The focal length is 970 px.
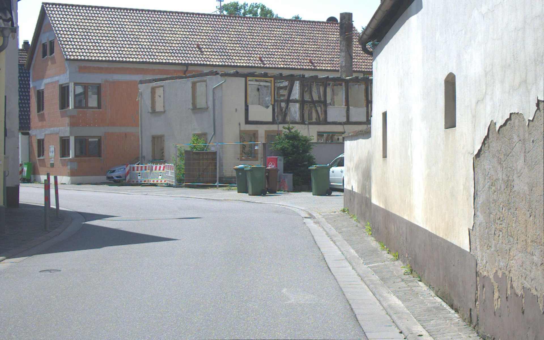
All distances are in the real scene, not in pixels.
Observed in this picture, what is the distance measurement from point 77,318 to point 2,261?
539cm

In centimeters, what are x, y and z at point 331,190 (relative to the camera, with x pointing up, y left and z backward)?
(-85, -220, -3457)

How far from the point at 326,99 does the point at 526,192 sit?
140 ft

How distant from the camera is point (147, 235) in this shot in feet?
58.5

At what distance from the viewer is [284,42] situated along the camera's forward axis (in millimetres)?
62470

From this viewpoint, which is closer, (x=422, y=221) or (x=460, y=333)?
(x=460, y=333)

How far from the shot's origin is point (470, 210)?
810 cm

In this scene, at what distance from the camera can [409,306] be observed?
9.35m

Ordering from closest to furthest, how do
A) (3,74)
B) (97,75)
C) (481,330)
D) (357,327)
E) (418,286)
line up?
(481,330) < (357,327) < (418,286) < (3,74) < (97,75)

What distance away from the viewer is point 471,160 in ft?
26.5

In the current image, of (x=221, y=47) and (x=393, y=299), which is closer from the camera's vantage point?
(x=393, y=299)

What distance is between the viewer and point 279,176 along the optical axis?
121ft

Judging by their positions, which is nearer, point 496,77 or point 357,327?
point 496,77

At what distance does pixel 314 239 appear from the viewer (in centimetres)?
1689

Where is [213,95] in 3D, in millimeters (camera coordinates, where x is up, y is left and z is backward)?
(3590, 2873, -49422)

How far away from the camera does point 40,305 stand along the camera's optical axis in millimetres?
9853

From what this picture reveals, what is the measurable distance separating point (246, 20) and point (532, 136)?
58092 millimetres

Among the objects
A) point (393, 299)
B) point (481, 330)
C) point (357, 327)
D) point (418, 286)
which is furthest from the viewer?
point (418, 286)

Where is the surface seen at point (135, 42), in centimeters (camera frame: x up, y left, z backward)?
(720, 793, -5697)

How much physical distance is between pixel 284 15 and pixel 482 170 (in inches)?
2305

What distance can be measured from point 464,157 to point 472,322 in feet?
4.60

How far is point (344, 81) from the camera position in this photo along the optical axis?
5322 cm

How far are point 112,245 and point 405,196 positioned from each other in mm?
5556
